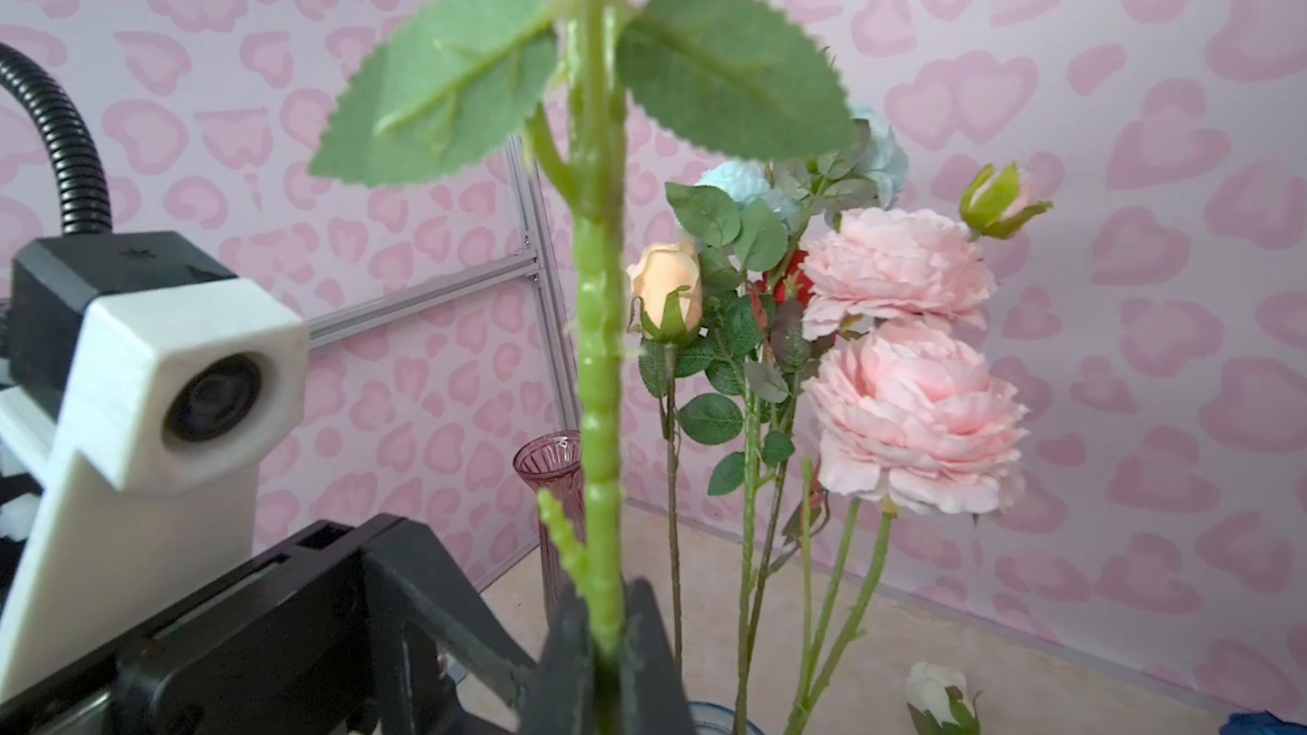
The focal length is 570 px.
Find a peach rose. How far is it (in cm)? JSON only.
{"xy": [915, 416], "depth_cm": 19.3}
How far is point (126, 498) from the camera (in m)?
0.110
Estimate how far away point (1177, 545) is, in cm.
49.2
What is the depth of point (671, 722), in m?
0.065
